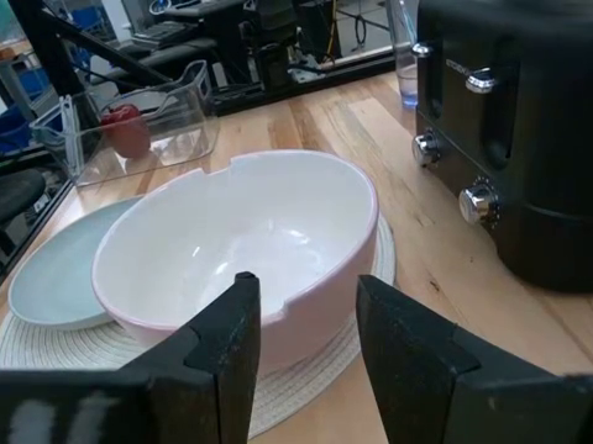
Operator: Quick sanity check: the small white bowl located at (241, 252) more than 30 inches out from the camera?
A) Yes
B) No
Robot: B
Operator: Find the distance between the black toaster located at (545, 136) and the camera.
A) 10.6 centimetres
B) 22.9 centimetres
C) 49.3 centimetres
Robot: B
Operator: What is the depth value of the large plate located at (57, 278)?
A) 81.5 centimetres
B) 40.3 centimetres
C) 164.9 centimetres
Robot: B
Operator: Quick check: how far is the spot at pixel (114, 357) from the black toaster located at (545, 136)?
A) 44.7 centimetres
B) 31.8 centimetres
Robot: B
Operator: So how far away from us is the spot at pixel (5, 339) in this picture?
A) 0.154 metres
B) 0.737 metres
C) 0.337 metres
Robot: C
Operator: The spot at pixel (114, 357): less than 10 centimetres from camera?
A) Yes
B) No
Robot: B
